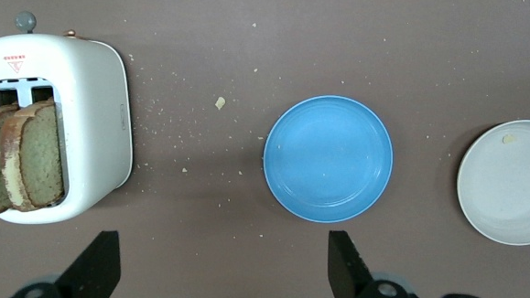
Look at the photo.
**To group a napkin with the toaster, which side of the photo, right or left, should it be placed on?
(A) right
(B) left**
B

**If this photo were printed across a two-page spread, which page would the toaster be on, left or right?
(A) left
(B) right**
A

